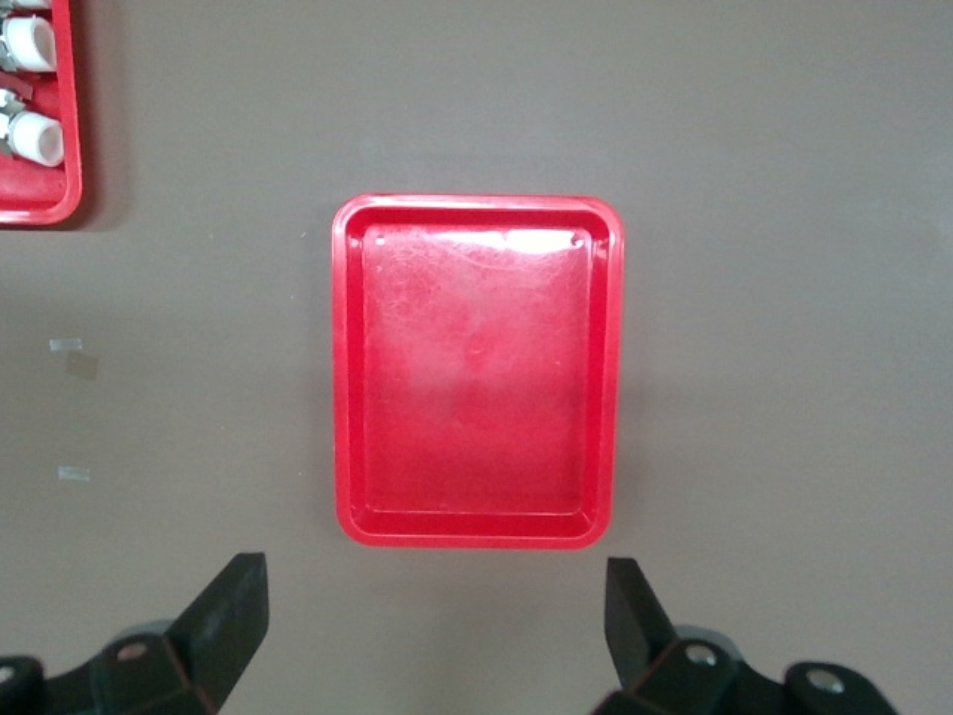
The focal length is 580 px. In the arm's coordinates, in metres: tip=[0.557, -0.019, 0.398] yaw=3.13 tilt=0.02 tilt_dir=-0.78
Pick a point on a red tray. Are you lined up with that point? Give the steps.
Red tray: pixel (477, 374)
Where the gripper would land: (470, 378)
Offset right in the image ≈ 0.007 m
Offset up in the image ≈ 0.003 m
Image right, in the arm's axes = (cos(yaw), sin(yaw)) = (cos(3.13), sin(3.13)) = (-1.000, 0.012)
Image up, in the arm's axes = (-sin(yaw), cos(yaw)) = (-0.012, -1.000)
Move = offset right × image right + offset up × image up = 0.007 × (-1.000, 0.012) + 0.003 × (-0.012, -1.000) = (-0.007, -0.003) m
Goal = tip + move = (0.557, -0.019) + (-0.007, -0.003) = (0.550, -0.022) m
Length of the move = √((-0.007)² + (-0.003)²) = 0.008 m
Lined up (within 0.02 m)? 0.008 < 0.02, so yes
